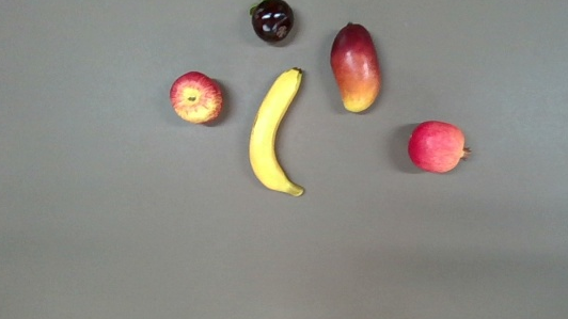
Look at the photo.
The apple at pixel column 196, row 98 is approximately 7.3 cm in width.
